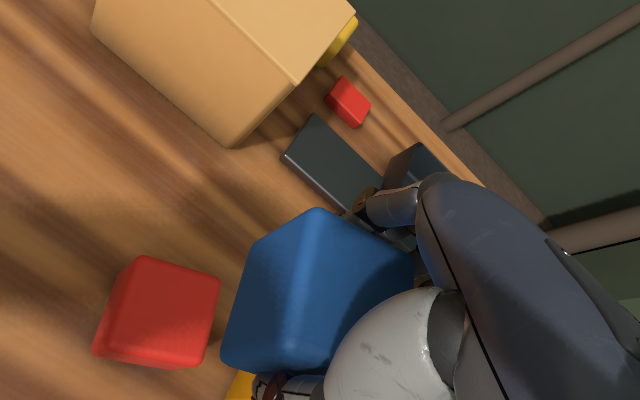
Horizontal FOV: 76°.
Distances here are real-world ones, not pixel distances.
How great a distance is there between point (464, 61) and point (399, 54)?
1.258 feet

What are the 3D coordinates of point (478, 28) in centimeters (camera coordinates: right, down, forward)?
(86.0, -93.0, 221.9)

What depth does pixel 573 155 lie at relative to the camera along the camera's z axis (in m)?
2.524

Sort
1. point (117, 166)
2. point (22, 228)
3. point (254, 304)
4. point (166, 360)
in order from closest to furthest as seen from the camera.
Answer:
point (254, 304), point (166, 360), point (22, 228), point (117, 166)

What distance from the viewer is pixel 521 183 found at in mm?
2813

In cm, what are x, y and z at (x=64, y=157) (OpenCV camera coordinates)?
(-19.1, -3.2, 30.6)

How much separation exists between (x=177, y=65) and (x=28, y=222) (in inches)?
6.32

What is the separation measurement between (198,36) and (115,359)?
23.5cm

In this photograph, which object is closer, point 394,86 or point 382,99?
point 382,99

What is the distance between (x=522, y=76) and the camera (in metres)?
2.130

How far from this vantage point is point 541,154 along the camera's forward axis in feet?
8.536

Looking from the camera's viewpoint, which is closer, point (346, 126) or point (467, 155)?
point (346, 126)

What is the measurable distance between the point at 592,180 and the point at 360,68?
8.608ft

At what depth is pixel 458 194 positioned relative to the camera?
0.121m

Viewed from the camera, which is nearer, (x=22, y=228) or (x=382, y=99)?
(x=22, y=228)

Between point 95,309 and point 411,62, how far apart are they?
2.505m

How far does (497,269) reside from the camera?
9.1 cm

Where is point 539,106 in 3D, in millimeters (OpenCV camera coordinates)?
(1283, -546, 2391)

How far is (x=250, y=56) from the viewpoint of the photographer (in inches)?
11.86

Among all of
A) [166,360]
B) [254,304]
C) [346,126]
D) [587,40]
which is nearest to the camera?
[254,304]

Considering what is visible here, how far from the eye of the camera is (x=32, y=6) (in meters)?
0.332

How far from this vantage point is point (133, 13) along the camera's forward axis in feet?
1.034

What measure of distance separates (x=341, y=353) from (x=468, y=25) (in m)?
2.473
